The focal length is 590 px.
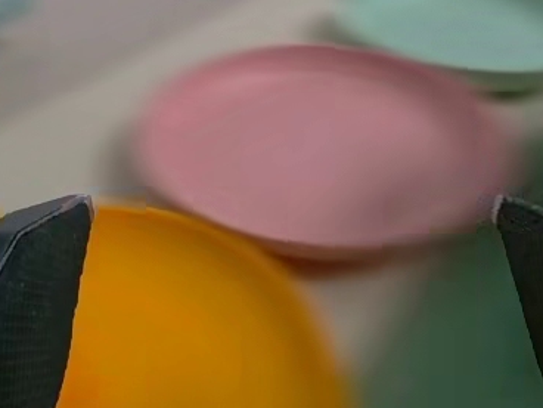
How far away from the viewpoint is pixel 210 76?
1.161 feet

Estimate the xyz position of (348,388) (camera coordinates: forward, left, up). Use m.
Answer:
(0.205, -0.026, -0.063)

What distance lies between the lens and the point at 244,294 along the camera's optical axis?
0.226 metres

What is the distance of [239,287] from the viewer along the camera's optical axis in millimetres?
227

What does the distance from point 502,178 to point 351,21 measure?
0.626 ft

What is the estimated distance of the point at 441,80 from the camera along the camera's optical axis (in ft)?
1.130

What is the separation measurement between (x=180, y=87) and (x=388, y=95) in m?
0.128

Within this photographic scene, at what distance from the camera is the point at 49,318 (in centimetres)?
7.9

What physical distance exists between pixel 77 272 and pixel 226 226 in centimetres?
15.6

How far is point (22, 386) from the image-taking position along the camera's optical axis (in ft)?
0.233

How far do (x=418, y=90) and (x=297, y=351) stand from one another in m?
0.206

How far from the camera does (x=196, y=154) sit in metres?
0.306

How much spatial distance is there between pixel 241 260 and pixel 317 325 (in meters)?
0.042

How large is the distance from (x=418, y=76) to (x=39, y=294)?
316 millimetres

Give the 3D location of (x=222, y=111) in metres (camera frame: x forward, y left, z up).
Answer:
(0.343, 0.029, 0.055)

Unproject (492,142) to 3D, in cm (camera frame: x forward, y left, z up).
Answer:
(30.1, -11.2, 3.2)

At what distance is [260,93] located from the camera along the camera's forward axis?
36.0 cm

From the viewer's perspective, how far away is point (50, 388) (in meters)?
0.080
